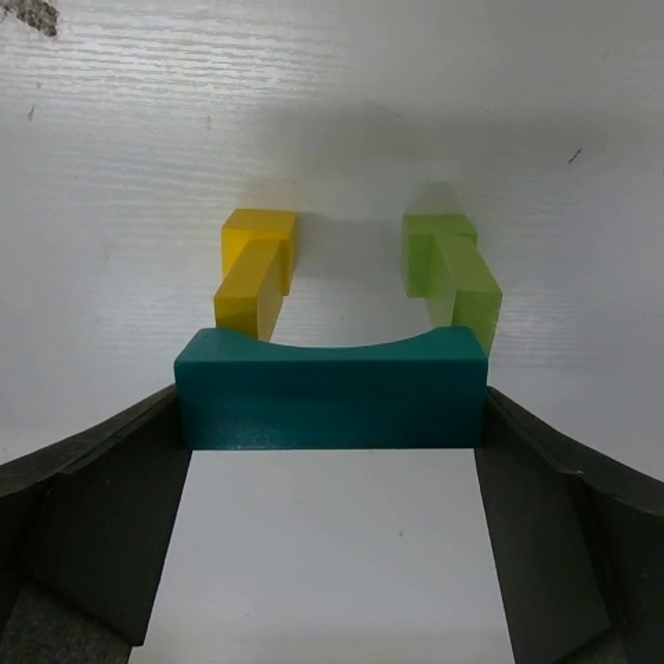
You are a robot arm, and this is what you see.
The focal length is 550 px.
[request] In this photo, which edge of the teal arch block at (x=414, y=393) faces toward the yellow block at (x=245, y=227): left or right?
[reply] left
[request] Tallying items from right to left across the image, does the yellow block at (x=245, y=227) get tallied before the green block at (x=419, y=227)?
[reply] no
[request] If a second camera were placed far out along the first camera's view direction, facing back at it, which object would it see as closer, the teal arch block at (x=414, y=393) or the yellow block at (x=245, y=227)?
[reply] the yellow block
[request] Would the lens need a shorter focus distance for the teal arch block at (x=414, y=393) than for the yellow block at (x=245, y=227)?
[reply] yes
